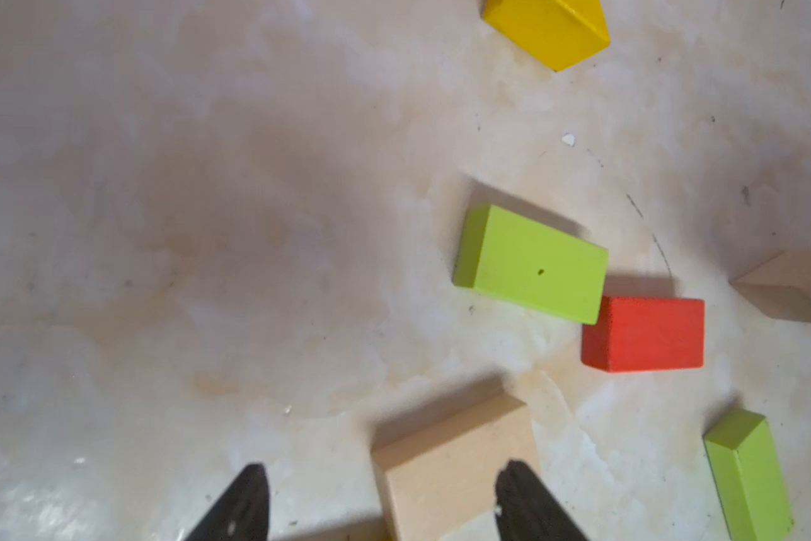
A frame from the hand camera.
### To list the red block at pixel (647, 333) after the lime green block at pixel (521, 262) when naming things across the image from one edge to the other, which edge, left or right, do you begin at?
left

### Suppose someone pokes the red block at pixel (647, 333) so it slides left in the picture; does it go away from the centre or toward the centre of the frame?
toward the centre

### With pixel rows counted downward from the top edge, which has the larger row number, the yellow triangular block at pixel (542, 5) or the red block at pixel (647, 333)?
the red block

